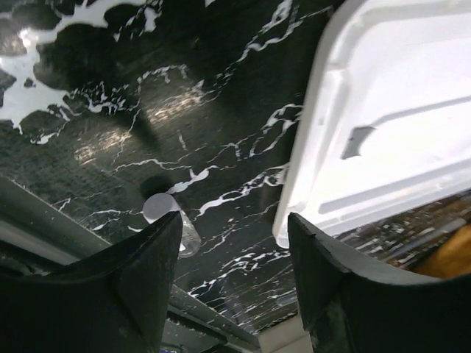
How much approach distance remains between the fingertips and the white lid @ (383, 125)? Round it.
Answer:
~8 centimeters
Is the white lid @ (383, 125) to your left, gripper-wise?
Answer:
nope
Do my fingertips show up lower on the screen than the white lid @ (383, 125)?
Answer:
yep
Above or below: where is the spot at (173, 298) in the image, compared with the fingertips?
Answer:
below
